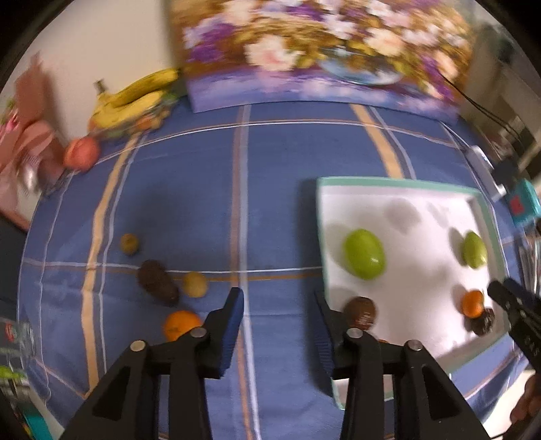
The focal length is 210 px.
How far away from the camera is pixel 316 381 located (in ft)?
0.542

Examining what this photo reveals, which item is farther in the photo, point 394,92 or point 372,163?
point 394,92

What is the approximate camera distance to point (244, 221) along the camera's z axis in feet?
0.756

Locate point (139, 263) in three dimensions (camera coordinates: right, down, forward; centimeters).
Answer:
(-16.5, 3.2, 21.6)

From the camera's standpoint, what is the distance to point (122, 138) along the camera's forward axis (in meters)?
0.320

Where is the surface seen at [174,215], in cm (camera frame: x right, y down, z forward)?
(-12.4, -2.8, 23.7)

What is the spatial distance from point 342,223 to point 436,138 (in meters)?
0.318

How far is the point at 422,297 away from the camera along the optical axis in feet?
0.610

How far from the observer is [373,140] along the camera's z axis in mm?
267

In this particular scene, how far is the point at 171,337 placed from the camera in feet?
0.524

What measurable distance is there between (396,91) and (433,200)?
239 millimetres

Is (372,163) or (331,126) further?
(331,126)

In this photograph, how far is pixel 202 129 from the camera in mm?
295

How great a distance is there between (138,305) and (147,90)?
1.208 ft

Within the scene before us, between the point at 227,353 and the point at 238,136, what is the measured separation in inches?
11.38

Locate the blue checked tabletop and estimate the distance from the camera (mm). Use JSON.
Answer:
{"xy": [271, 203], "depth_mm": 237}

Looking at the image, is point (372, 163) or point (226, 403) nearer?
point (226, 403)

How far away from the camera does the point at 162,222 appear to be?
0.769 ft
